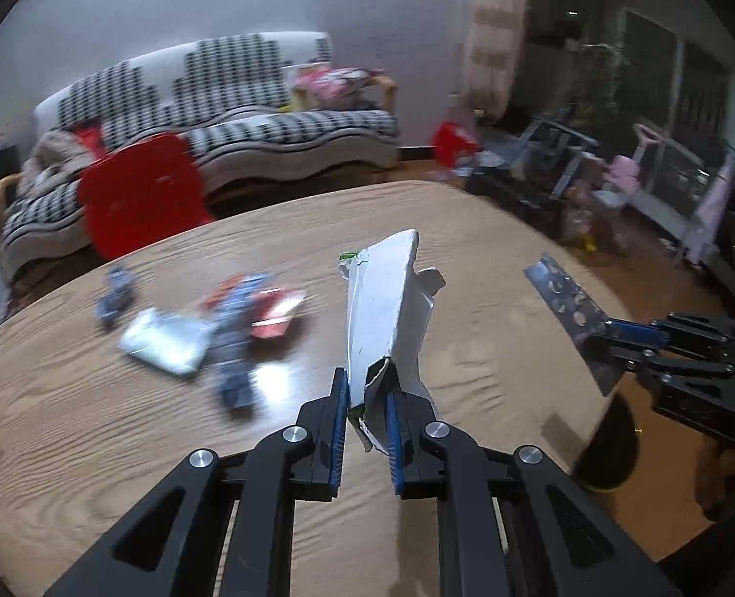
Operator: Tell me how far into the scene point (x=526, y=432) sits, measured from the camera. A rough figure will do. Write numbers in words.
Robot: Two hundred fourteen millimetres.
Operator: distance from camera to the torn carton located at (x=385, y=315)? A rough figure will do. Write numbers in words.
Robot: One hundred sixteen millimetres.
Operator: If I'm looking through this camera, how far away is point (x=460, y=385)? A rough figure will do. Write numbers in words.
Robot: Two hundred fifty millimetres.
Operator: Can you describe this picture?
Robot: A black gripper holds a crumpled white item over a wood-grain table with a few blurry packets on it, while a second gripper holds a shiny strip on the right and a red chair and a sofa stand behind.
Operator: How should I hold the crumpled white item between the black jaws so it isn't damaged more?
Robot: Grip it lightly and move it slowly, since it already looks creased and torn and could crush easily.
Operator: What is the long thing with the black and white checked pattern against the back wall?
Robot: It is a sofa with a checked cover.
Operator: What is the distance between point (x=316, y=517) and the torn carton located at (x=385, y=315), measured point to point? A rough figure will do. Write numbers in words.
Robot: One hundred fifty-three millimetres.
